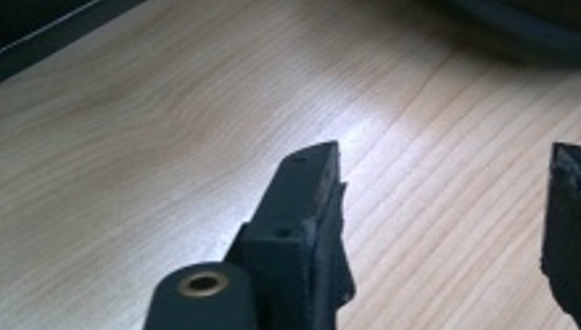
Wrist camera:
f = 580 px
closer to camera: the surface at [336, 51] or the surface at [30, 231]? The surface at [30, 231].
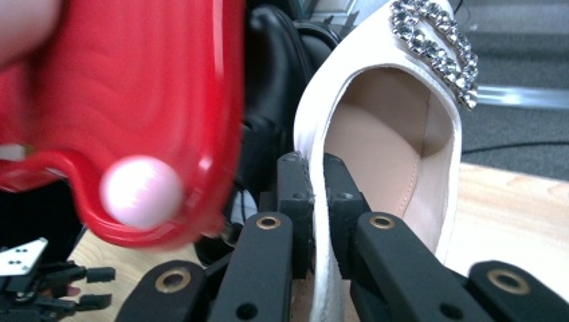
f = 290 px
closer to camera: the surface at [239, 48] or the rhinestone buckle near [435, 46]? The rhinestone buckle near [435, 46].
